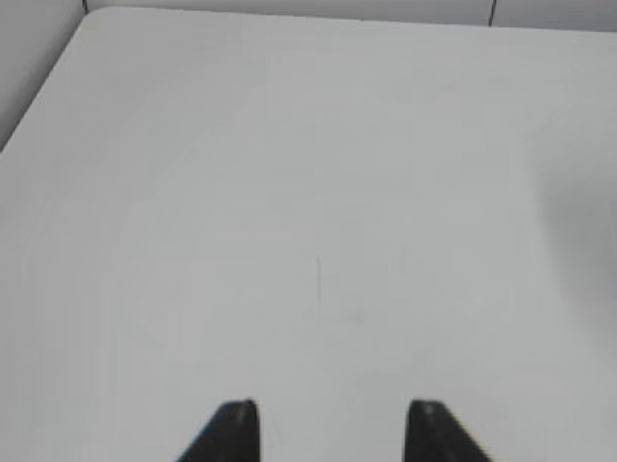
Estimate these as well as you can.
Depth to point (432, 105), please. A rough figure will do.
Answer:
~24 in
Let me know the depth of point (194, 299). A rough figure will do.
Answer:
~18 in
Depth to point (332, 125), please. A rough figure will do.
Answer:
~23 in
Depth estimate for point (585, 127), please. A rough figure will do.
Answer:
~23 in
